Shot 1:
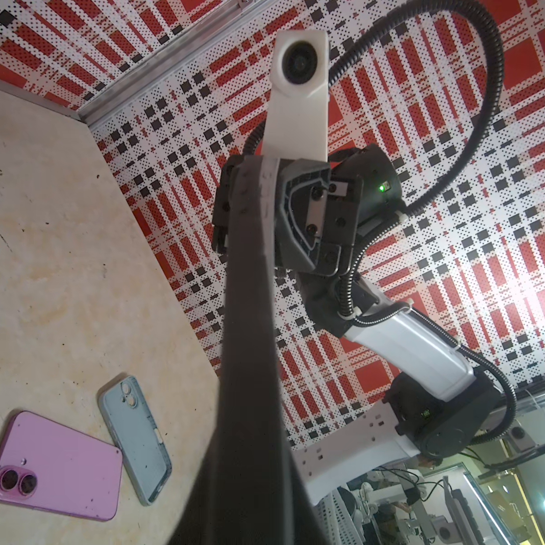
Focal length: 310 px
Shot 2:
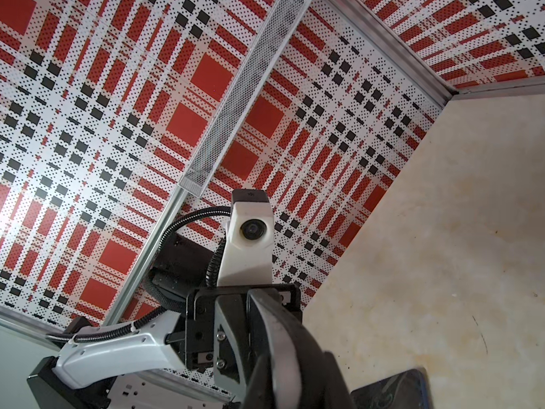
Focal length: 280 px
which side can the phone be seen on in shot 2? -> Right
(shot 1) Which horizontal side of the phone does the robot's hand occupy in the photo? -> Right
